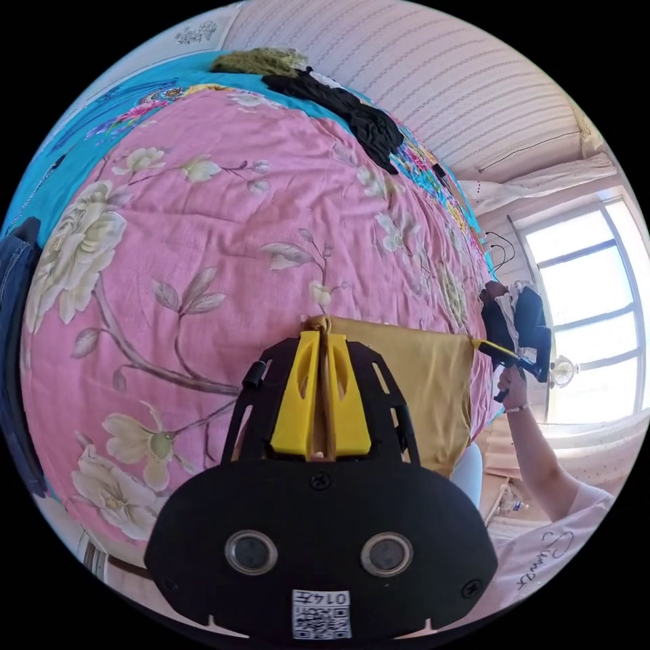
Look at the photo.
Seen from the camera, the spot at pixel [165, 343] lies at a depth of 5in.
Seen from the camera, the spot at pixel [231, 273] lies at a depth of 7in.
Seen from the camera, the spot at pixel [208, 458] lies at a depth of 5in.
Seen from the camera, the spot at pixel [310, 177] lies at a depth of 10in.
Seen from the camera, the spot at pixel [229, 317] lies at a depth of 7in.
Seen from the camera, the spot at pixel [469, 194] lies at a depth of 55in.
